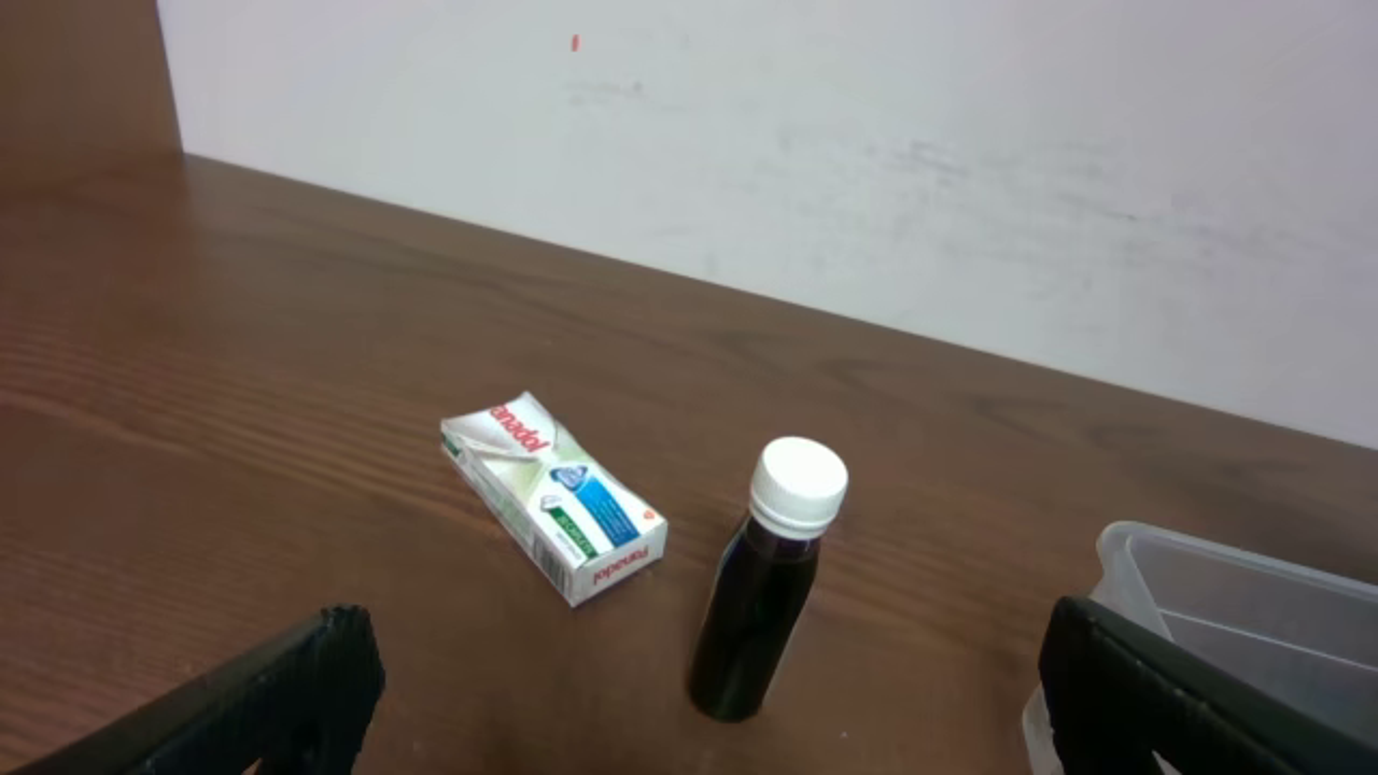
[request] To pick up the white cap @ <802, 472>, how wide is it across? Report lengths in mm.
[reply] The white cap @ <802, 472>: about 28 millimeters.
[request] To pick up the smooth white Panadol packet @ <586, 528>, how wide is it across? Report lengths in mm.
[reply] The smooth white Panadol packet @ <586, 528>: about 48 millimeters.
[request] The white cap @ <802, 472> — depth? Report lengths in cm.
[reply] 22.2 centimeters or so.
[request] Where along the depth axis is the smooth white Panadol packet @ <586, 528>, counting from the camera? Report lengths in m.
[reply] 0.295 meters from the camera.
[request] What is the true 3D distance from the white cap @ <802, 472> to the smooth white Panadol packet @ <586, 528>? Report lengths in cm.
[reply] Around 11.2 centimeters.
